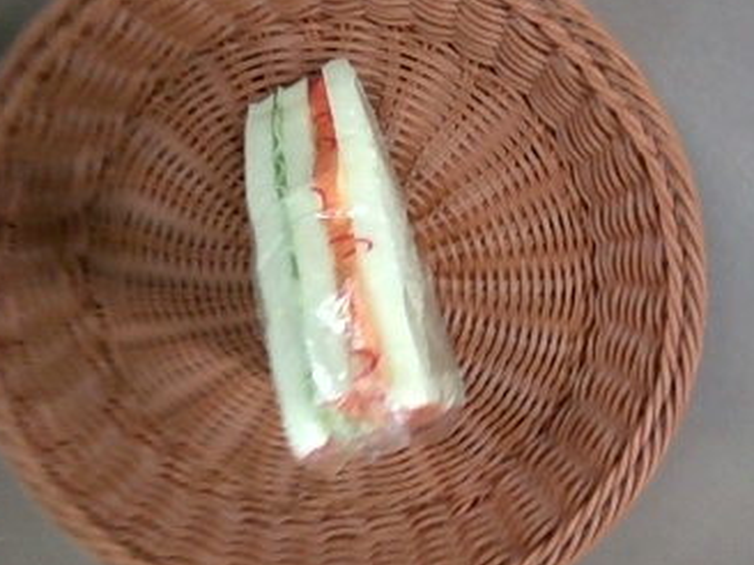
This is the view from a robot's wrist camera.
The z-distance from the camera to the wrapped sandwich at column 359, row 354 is 314 millimetres.
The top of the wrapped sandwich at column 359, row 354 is 91 millimetres above the table.
